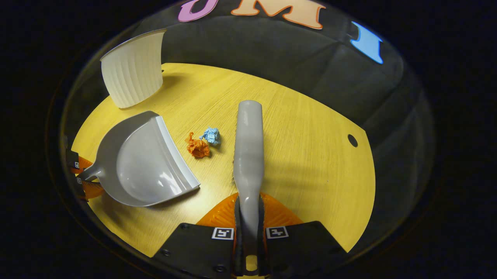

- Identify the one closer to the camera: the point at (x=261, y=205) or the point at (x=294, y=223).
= point at (x=294, y=223)
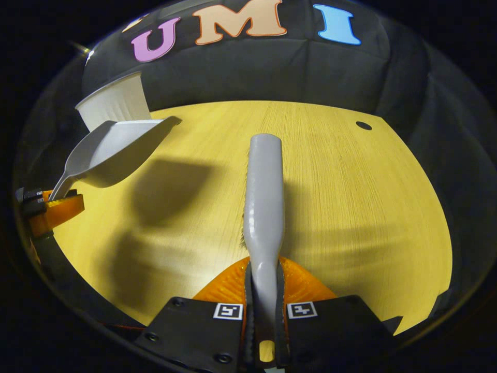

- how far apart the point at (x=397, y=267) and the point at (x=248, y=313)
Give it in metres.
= 0.226
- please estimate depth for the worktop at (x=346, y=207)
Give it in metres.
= 0.214
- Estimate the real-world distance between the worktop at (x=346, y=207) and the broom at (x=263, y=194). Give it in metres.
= 0.161
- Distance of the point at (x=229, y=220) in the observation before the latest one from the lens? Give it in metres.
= 0.082
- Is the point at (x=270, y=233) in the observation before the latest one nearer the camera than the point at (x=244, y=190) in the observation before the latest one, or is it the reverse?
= point at (x=270, y=233) in the observation before the latest one
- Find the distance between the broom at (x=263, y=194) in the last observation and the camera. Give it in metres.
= 0.122
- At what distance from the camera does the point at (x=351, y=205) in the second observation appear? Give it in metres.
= 0.215
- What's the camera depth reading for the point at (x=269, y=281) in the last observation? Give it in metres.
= 0.093
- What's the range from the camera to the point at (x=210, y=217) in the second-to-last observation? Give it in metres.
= 0.084
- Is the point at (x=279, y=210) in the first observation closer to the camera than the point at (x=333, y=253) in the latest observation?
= Yes
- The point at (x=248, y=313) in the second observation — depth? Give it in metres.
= 0.062
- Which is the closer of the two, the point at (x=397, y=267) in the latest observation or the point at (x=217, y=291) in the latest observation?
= point at (x=217, y=291) in the latest observation
